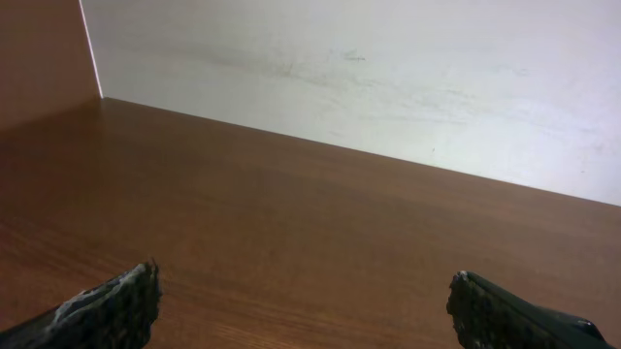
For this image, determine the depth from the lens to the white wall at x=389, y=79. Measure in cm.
about 55.1 centimeters
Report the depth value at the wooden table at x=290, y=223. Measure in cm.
about 39.9 centimeters
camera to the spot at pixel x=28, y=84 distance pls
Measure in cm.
about 51.7 centimeters
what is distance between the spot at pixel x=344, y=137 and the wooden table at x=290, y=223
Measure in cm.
about 27.1 centimeters
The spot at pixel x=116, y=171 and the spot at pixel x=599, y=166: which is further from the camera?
the spot at pixel x=599, y=166
